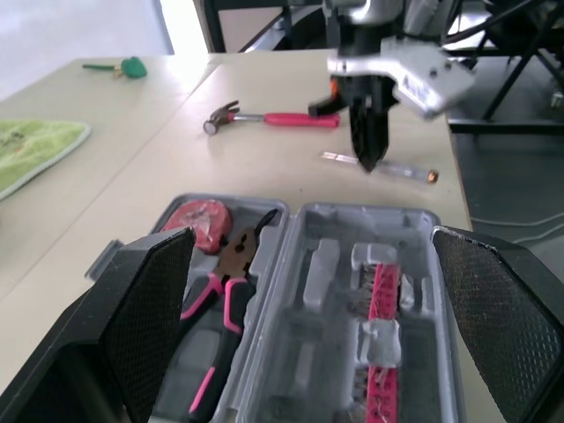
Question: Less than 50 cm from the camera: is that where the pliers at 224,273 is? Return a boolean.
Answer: true

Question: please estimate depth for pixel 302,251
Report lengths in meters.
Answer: 0.287 m

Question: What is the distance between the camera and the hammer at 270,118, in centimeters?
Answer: 46.9 cm

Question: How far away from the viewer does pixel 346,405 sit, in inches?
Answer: 8.0 in

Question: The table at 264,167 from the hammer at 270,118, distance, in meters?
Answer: 0.100 m

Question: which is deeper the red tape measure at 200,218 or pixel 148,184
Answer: pixel 148,184

